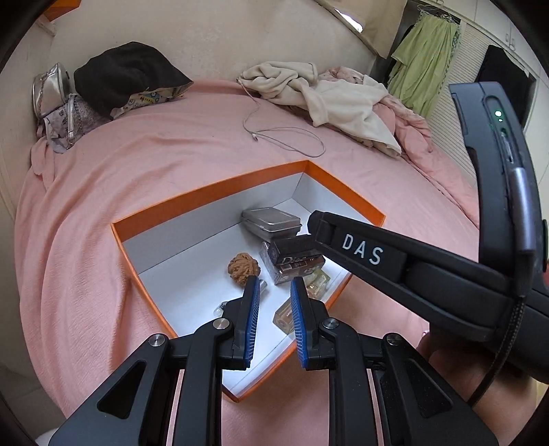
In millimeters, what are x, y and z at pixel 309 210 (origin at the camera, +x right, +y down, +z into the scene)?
(50, -27, 285)

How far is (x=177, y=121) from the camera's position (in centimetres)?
35.8

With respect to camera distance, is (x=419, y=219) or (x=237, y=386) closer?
(x=237, y=386)

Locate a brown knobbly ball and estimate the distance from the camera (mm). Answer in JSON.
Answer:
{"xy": [244, 268], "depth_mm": 172}

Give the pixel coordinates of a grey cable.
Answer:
(285, 137)

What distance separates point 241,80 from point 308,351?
798 mm

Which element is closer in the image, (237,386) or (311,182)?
(237,386)

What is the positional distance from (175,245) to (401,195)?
528 mm

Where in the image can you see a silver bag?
(51, 89)

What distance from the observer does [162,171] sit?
24.7 centimetres

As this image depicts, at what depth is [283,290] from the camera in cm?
18.7

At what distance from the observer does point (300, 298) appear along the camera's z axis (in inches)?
3.41

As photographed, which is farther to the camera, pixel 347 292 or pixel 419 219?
pixel 419 219

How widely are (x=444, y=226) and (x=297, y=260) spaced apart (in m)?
0.54

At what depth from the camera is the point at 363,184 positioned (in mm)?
425

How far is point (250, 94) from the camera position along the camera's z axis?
64.5 centimetres

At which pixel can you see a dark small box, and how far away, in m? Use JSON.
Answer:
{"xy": [292, 247], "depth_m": 0.181}

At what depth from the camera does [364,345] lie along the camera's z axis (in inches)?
2.52

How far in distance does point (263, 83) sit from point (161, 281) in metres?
0.71

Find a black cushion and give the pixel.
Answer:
(127, 72)

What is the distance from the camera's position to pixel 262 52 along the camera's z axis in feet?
1.90

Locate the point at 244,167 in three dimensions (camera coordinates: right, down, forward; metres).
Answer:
(-0.045, -0.097, 0.321)

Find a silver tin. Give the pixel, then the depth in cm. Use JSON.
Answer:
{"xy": [271, 221], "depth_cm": 19.2}
